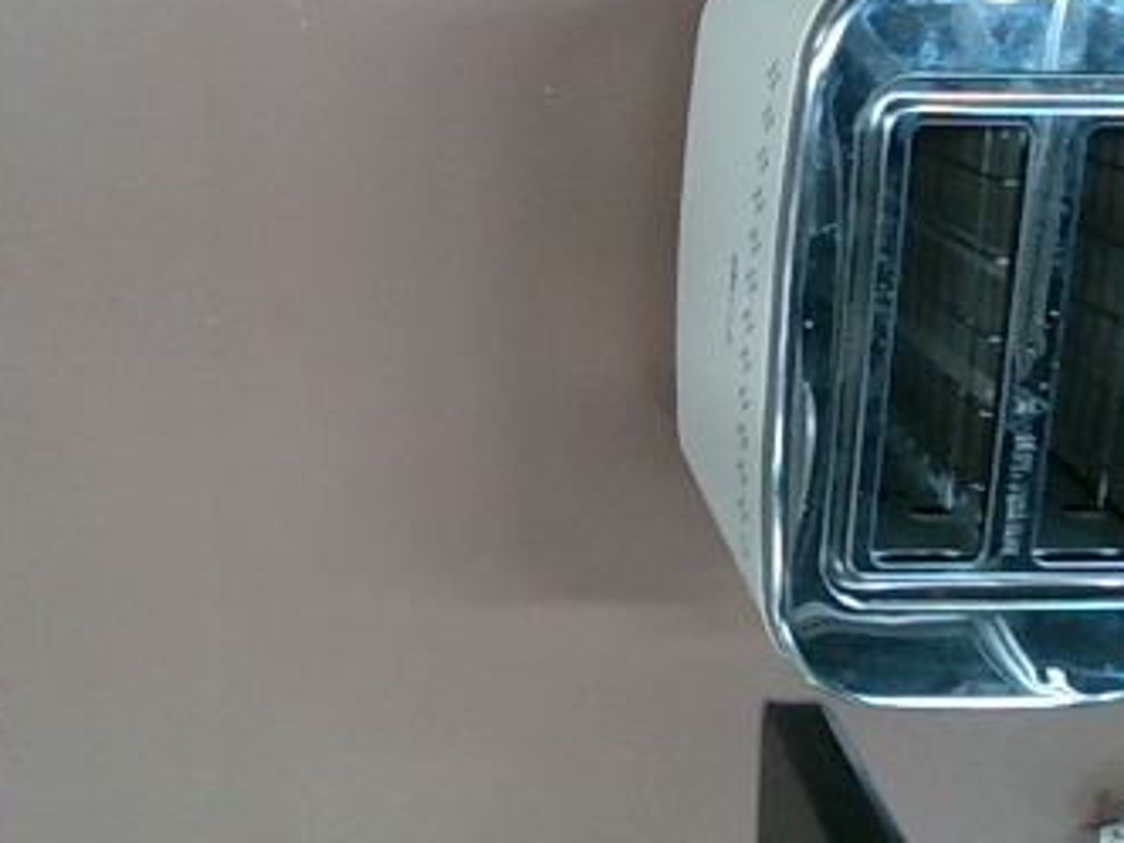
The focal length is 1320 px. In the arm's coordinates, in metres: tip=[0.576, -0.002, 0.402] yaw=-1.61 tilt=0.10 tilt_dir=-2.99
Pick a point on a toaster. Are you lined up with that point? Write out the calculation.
Toaster: at (1007, 299)
Going straight down, the gripper lands at: (419, 196)
Offset right in the picture ≈ 0.177 m
Offset up in the picture ≈ -0.004 m
Picture right, in the arm's axes = (cos(yaw), sin(yaw)) = (cos(-1.61), sin(-1.61)) = (-0.039, -0.999)
Picture up, in the arm's axes = (-sin(yaw), cos(yaw)) = (0.999, -0.039)
Move = offset right × picture right + offset up × picture up = 0.177 × (-0.039, -0.999) + (-0.004) × (0.999, -0.039) = (-0.011, -0.177) m
Target = tip + move = (0.576, -0.002) + (-0.011, -0.177) = (0.565, -0.179) m
Length of the move = √((-0.011)² + (-0.177)²) = 0.177 m
Lined up (within 0.02 m)? 0.177 ≥ 0.02, so no
